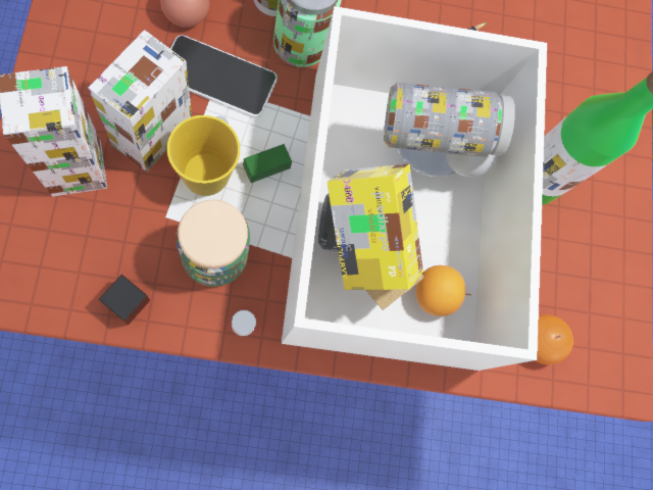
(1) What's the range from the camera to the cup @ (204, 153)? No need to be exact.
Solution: 0.90 m
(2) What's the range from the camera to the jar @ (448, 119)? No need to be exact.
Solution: 0.78 m
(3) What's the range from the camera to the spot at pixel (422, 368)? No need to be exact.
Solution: 0.88 m
